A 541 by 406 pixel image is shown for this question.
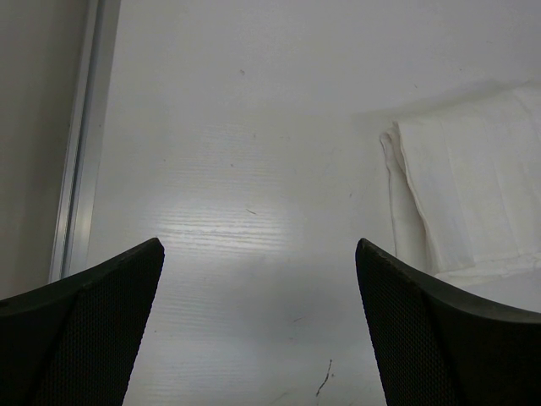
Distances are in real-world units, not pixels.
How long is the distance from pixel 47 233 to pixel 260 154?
26.0 centimetres

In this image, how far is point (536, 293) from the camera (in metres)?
0.375

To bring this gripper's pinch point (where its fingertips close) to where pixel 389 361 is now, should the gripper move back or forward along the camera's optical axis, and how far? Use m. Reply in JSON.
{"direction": "back", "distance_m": 0.045}

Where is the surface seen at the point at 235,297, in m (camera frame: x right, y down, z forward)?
(-0.038, 0.098, 0.356)

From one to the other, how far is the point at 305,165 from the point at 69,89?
29.4cm

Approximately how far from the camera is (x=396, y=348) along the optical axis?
98 mm

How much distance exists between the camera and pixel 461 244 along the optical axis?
32.4 cm

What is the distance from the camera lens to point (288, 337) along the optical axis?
0.353m

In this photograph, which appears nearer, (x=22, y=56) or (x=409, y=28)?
(x=22, y=56)

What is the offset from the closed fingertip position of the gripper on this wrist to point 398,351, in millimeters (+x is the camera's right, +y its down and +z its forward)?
(43, 26, -53)

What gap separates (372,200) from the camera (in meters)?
0.380

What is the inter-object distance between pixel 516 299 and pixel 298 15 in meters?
0.422

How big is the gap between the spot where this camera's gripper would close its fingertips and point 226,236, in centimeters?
22.0

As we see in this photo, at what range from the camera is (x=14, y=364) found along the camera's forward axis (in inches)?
2.49

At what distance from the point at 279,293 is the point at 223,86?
0.805ft

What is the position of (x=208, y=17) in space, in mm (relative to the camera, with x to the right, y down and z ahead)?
(-76, -230, 401)

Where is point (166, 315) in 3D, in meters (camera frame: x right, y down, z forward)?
(-0.109, 0.116, 0.349)

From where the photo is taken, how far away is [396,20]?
0.416 m

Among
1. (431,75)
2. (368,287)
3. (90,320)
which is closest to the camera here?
(90,320)

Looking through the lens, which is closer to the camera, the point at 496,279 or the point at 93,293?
the point at 93,293

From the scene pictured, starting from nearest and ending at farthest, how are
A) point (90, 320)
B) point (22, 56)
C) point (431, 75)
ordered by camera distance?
point (90, 320) → point (22, 56) → point (431, 75)

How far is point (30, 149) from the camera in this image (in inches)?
14.07

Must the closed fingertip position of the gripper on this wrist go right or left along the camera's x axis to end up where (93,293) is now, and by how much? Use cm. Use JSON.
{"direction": "left", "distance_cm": 4.2}

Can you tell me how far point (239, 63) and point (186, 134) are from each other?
10.8 cm

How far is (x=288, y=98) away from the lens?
1.285 ft

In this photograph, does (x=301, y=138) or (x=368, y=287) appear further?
(x=301, y=138)

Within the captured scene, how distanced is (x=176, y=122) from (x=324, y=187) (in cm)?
18.5
